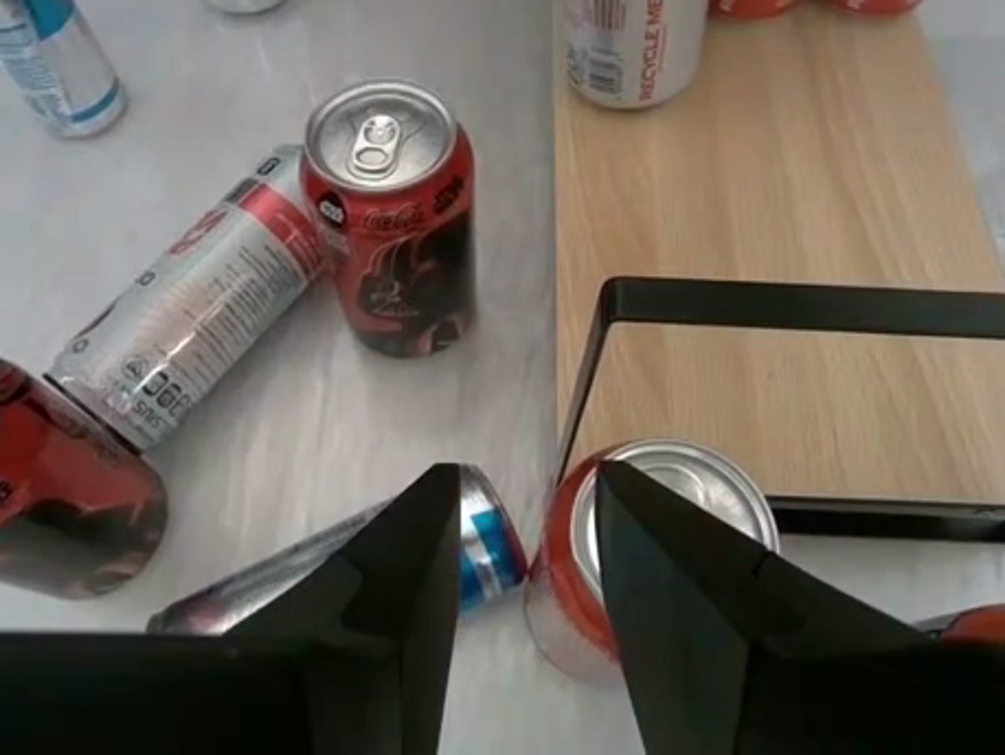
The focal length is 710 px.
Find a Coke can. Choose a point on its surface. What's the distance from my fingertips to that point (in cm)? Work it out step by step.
Where the fingertips would meet: pixel (522, 491), depth ≈ 11.0 cm
Coke can: pixel (389, 154), depth ≈ 25.2 cm
Forward = object depth − fingertip depth = 25.2 − 11.0 = 14.2 cm
Right of the fingertips ≈ -3.4 cm
Down from the fingertips ≈ -9.4 cm
Straight-line distance = √(forward² + right² + down²) = √(14.2² + (-3.4)² + (-9.4)²) = 17.4 cm
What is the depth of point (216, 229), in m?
0.318
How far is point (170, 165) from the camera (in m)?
0.414
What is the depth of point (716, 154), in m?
0.347
